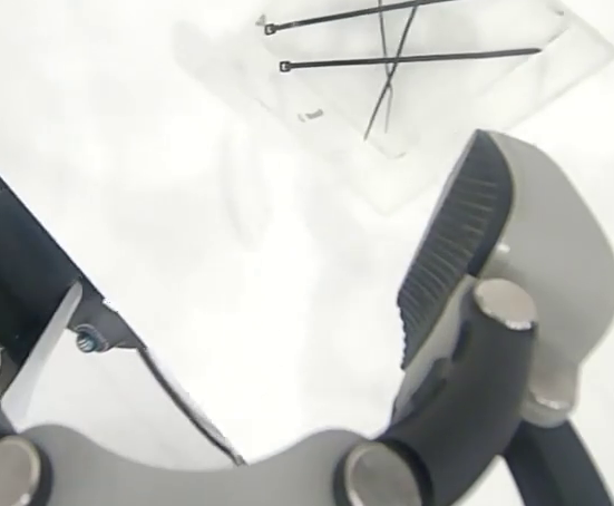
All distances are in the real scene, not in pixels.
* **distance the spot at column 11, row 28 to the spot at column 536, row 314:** 278 millimetres
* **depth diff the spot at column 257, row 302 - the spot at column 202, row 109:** 65 millimetres
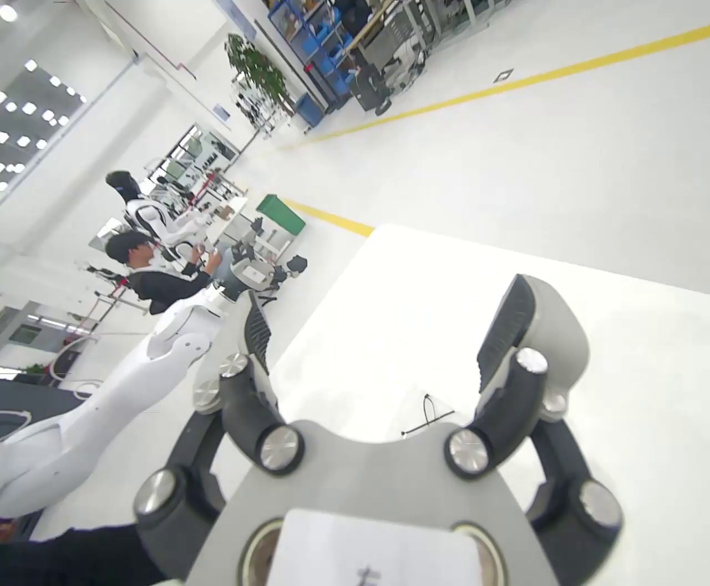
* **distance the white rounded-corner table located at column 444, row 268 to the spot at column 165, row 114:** 7259 millimetres
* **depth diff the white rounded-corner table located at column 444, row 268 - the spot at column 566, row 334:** 454 millimetres
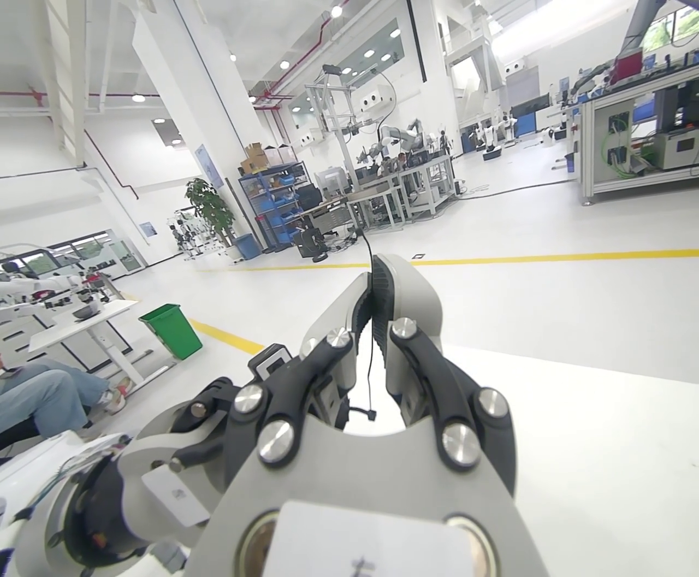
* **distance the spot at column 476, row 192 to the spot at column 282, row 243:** 3783 millimetres
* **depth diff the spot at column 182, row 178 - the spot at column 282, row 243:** 1305 millimetres
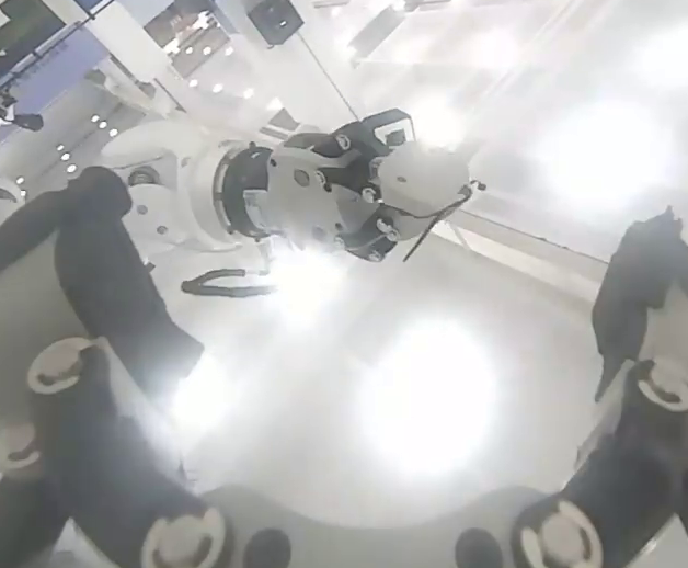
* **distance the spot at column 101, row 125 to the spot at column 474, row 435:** 5903 millimetres
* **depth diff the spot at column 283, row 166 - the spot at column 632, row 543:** 238 millimetres
